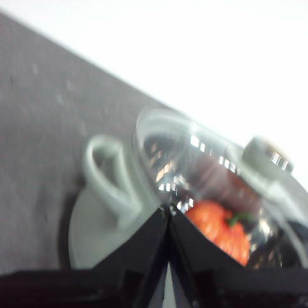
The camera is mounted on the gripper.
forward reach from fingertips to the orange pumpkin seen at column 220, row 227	13.6 centimetres
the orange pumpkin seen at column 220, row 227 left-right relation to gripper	Right
